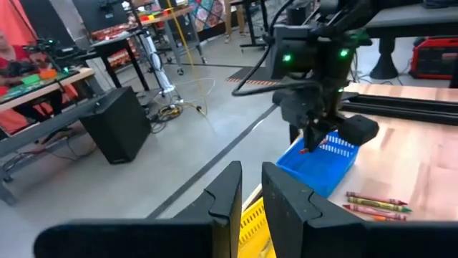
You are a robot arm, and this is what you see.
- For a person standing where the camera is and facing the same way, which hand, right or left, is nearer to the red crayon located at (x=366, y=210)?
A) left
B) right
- B
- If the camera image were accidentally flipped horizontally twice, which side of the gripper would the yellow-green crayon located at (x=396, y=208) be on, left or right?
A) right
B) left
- A
